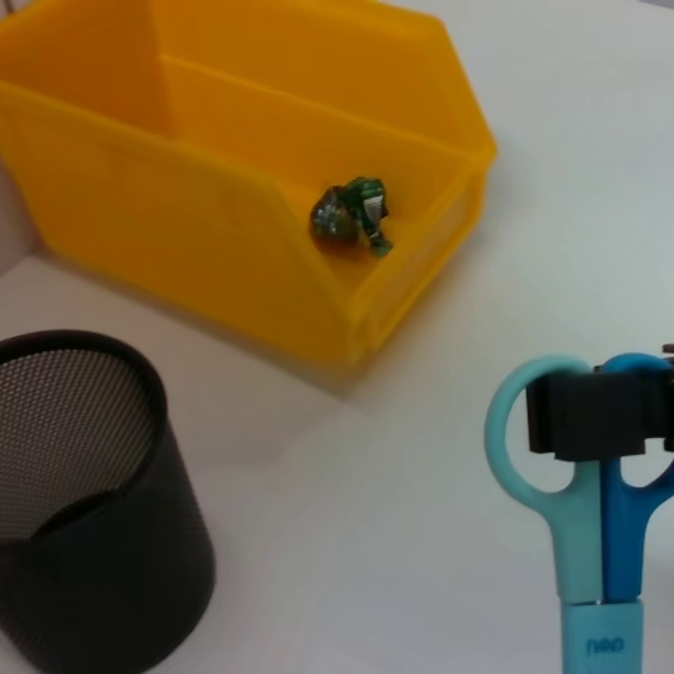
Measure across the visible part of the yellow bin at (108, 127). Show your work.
Real size ~ 23.2 cm
Opposite edges: (18, 183), (485, 183)
Size in pixels = 485 - 18 = 467 px
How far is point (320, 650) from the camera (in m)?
0.32
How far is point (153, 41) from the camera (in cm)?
48.1
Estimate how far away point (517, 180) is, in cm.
52.1
